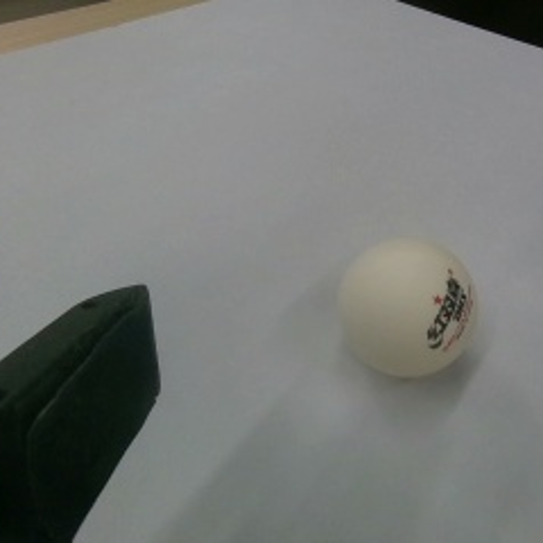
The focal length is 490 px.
1. Give me the width of the ball, please. Give it in metres. Number only.
0.036
